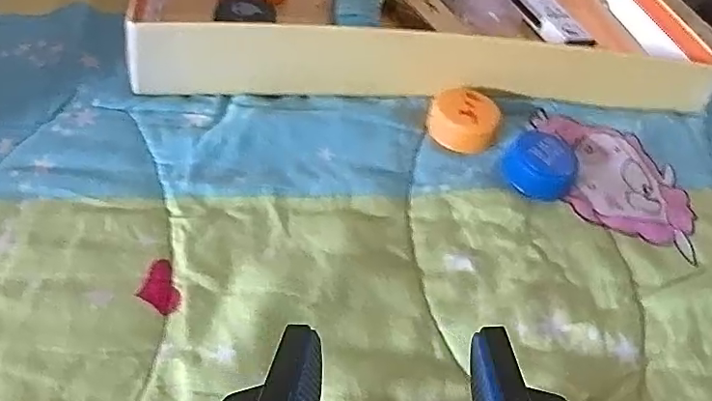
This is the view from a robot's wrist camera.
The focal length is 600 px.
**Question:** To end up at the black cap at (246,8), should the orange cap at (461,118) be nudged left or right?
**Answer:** Left.

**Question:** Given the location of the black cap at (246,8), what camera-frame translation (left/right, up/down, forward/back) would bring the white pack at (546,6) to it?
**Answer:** Left by 0.157 m, then down by 0.023 m, then back by 0.069 m.

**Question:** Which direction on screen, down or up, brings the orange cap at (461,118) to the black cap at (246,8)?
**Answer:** Up.

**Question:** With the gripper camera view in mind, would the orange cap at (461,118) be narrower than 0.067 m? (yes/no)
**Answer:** Yes.

